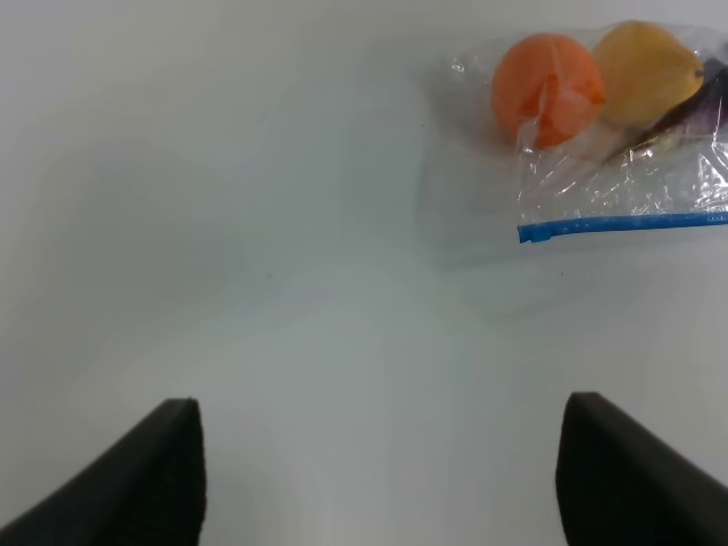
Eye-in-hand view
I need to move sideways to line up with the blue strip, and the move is 108 mm right.
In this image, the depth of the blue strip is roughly 457 mm.
